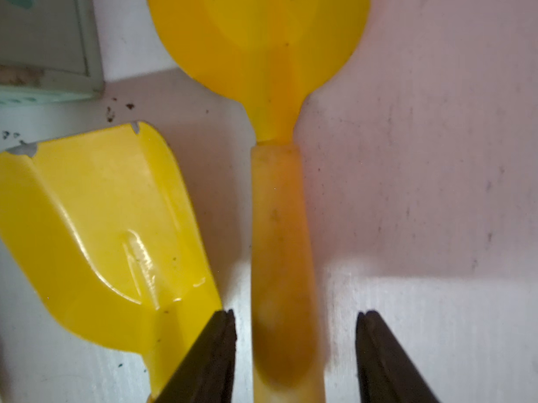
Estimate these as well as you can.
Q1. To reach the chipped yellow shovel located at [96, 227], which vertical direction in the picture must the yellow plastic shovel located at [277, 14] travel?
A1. Down.

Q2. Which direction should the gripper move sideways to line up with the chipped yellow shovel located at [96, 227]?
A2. Left.

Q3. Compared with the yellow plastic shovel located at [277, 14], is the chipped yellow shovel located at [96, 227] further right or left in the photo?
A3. Left.

